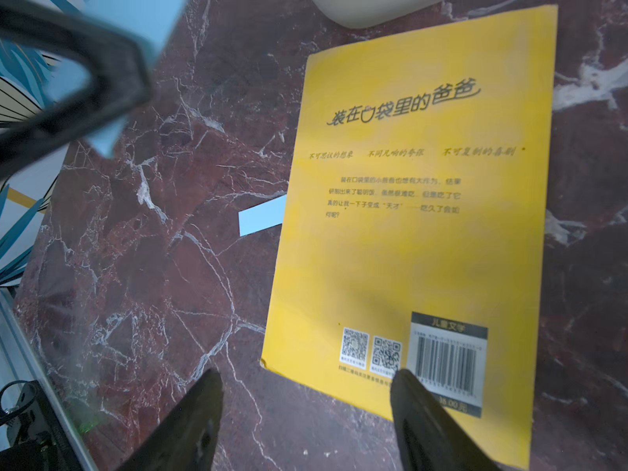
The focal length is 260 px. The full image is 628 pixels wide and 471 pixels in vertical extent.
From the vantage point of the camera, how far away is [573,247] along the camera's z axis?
0.134m

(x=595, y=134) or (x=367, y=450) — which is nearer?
(x=595, y=134)

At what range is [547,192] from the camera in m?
0.141

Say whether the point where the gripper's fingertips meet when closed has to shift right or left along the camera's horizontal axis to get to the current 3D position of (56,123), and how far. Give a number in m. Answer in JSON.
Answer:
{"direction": "left", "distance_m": 0.072}

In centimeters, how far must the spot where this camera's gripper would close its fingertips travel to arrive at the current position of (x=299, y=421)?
10.8

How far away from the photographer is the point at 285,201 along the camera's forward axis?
19.6 centimetres

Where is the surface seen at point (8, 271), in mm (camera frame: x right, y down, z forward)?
(-516, 56, 428)

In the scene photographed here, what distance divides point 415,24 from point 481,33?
5.2cm

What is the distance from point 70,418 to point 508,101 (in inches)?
18.86

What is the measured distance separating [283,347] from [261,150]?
0.149 meters

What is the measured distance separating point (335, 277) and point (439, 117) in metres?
0.104

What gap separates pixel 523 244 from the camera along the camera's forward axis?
0.130 metres

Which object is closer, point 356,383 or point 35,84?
point 356,383

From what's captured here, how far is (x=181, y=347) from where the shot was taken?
23.4cm

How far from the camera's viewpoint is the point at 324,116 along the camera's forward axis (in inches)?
7.16

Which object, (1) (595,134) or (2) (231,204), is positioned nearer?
(1) (595,134)

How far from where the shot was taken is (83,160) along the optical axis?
364 millimetres

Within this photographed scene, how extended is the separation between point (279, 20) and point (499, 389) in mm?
297

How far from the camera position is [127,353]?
0.264 meters

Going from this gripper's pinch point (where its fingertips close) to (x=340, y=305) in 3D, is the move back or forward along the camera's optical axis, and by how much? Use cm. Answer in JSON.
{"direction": "forward", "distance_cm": 6.3}

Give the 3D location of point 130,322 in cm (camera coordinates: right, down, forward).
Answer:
(-19.1, 8.5, 26.9)

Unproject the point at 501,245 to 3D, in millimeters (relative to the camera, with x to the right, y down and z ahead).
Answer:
(91, 5, 133)

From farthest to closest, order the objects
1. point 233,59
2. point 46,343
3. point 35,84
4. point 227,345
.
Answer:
point 35,84 → point 46,343 → point 233,59 → point 227,345

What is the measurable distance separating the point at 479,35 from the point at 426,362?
0.168 meters

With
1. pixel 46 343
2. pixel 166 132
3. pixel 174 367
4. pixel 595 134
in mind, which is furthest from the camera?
pixel 46 343

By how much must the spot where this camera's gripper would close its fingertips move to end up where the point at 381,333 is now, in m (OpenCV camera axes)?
(0.039, 0.001, 0.051)

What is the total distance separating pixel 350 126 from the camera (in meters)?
0.172
